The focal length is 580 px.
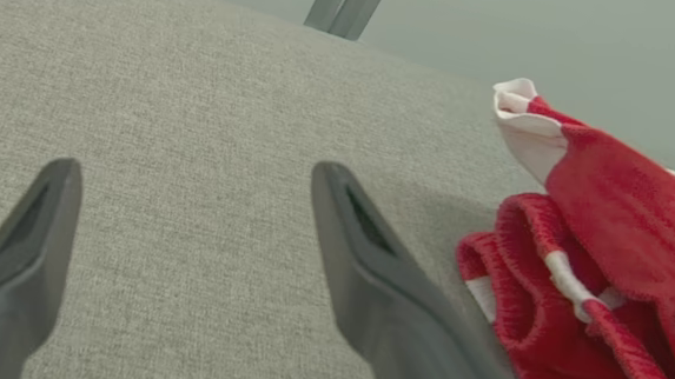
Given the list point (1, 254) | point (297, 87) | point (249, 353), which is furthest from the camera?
point (297, 87)

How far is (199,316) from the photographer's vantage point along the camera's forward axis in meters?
0.196

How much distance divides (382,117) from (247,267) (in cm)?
15.9

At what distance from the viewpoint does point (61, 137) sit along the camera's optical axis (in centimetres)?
21.7

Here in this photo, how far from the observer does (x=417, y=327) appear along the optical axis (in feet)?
0.256

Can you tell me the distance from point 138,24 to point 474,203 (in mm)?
204

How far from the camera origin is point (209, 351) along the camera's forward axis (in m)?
0.189

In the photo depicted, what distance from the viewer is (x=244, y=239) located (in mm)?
228

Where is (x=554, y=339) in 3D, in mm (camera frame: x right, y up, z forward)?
(72, -51, 226)

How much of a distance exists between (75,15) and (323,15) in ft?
1.547

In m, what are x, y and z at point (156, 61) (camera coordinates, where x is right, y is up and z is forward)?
(-0.092, 0.067, 0.284)

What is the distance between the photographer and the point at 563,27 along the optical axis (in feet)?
2.585

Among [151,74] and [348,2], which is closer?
[151,74]

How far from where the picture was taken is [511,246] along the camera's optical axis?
0.239 metres

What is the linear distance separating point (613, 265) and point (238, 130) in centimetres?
15.4

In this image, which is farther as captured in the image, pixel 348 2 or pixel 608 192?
pixel 348 2

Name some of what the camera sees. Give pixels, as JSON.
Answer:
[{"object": "garment", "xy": [652, 238]}]

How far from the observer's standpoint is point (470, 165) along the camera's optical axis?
13.84 inches
